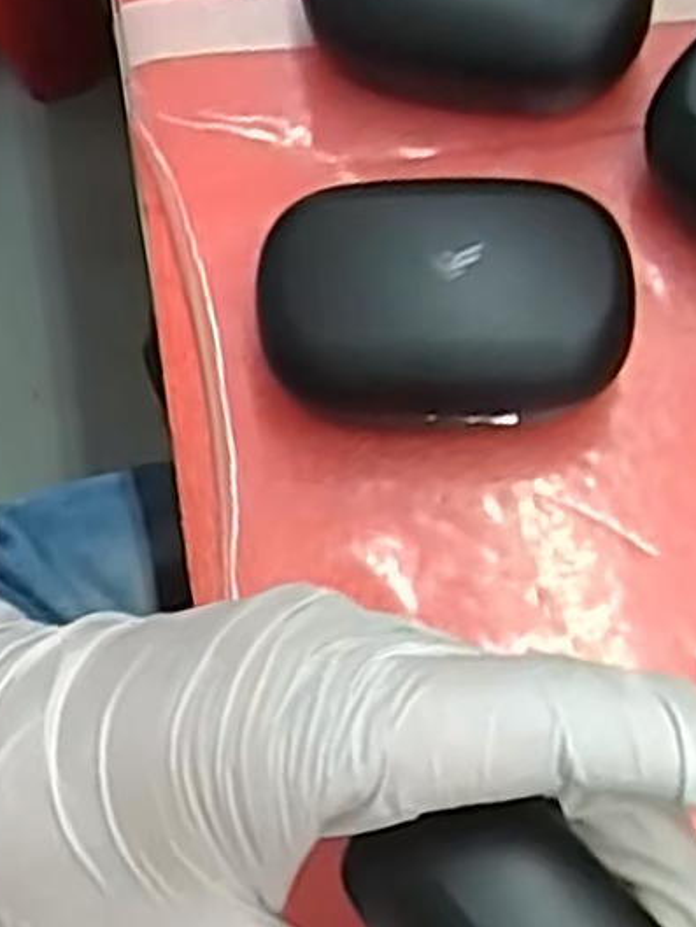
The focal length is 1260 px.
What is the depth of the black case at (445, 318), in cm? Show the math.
Edges: (255, 304), (635, 304)
True size ~ 9.0 cm
Size in pixels = 635 - 255 = 380 px
Depth = focal length * true size / size in pixels = 1260 * 9.0 / 380 = 29.8 cm
